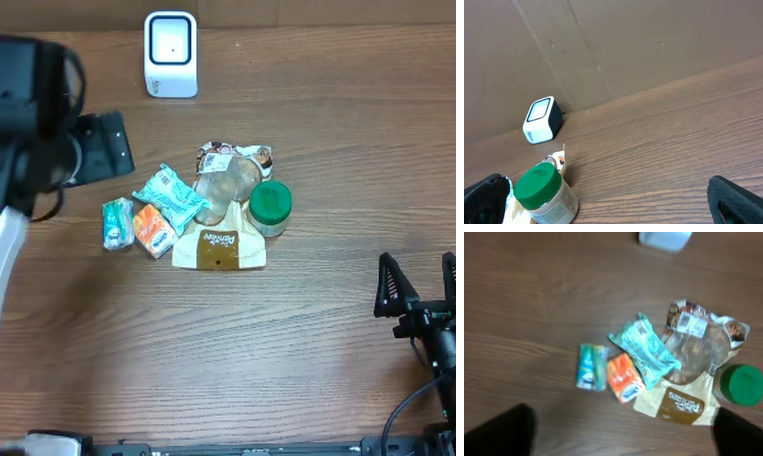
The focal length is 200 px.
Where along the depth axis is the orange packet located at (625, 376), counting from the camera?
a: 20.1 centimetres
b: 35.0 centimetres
b: 35.0 centimetres
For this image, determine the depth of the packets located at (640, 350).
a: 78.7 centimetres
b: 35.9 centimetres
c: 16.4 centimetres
b: 35.9 centimetres
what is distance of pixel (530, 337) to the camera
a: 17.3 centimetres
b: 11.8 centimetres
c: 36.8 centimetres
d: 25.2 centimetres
c: 36.8 centimetres
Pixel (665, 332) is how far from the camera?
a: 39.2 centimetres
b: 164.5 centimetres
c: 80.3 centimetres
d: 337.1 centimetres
a: 39.2 centimetres
